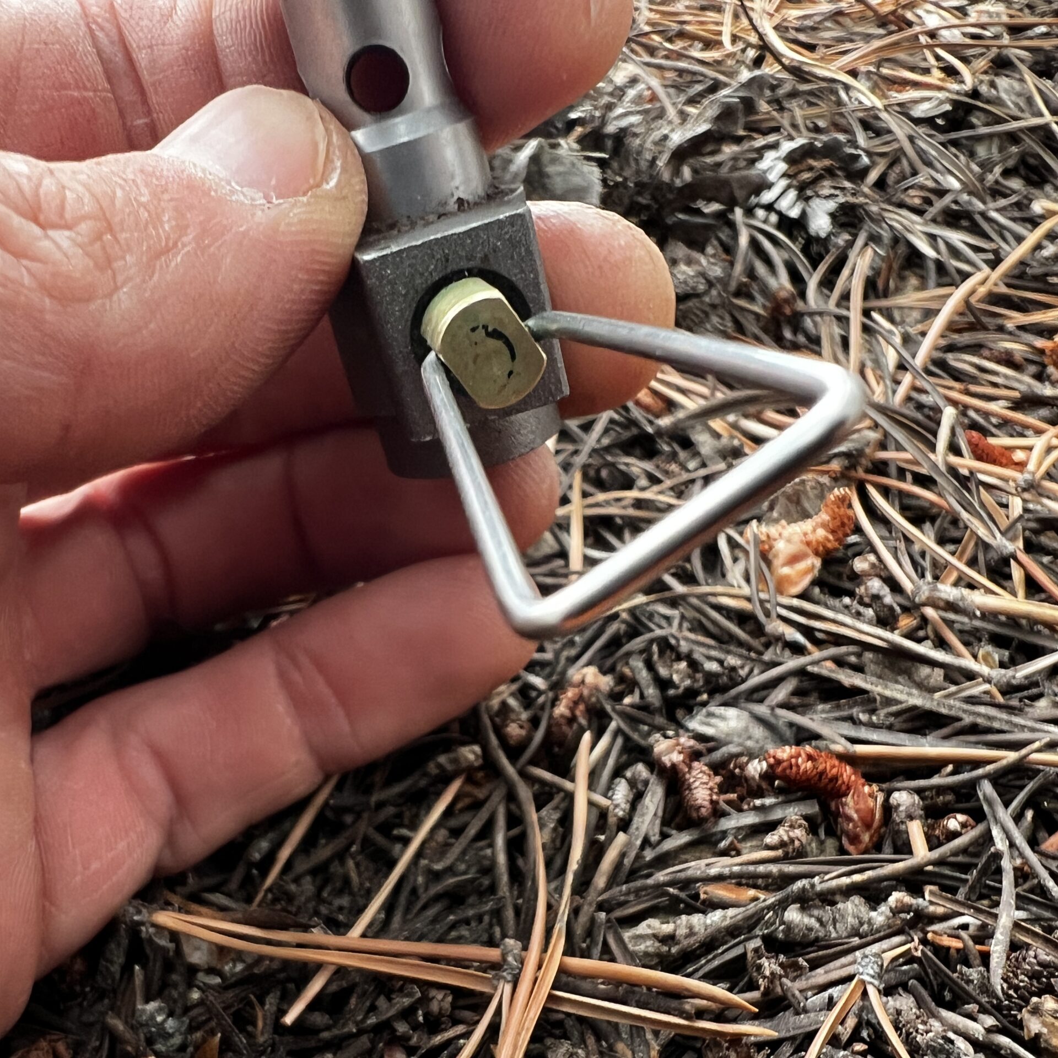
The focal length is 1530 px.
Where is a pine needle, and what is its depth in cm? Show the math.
Position in the image: (469, 983)
Edge pixels: (151, 920), (769, 1038)
Span in the image = sqrt((769 - 151)^2 + (1038 - 920)^2) = 629 px
True span ≈ 7.5 cm
Distance from the camera = focal length * true span / span in the image = 1530 * 7.5 / 629 = 18.2 cm
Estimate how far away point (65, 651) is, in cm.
22.4
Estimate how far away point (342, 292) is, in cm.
18.4
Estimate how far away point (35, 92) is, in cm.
22.1
